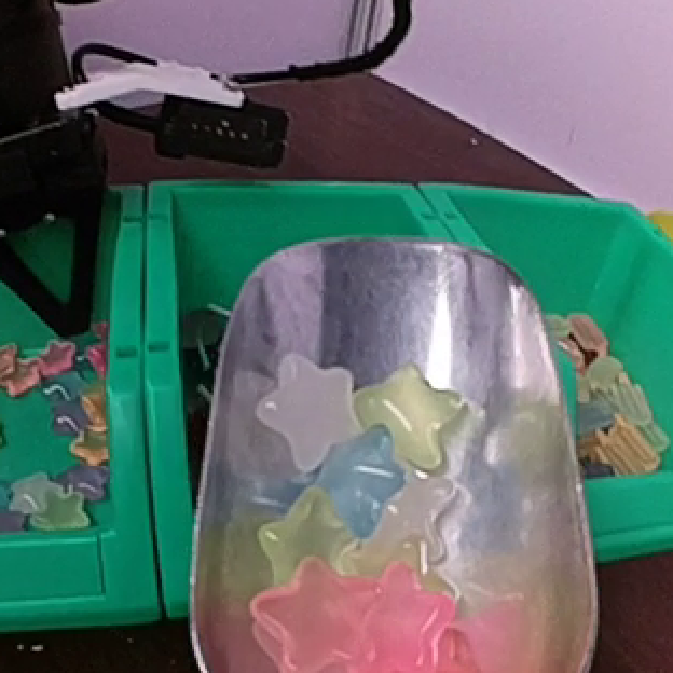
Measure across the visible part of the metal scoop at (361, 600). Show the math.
True span ~ 5.6 cm
Edges: (193, 600), (594, 600)
Span in the image = 594 - 193 = 401 px
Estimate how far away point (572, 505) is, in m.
0.108
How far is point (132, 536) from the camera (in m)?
0.194
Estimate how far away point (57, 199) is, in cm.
24.7
